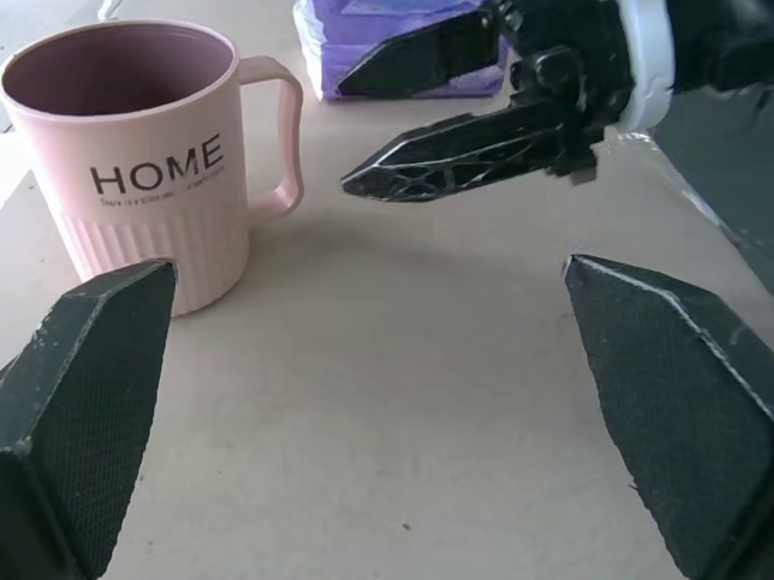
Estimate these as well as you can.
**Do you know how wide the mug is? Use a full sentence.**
A grasp on the mug requires a jaw opening of about 10.1 cm.

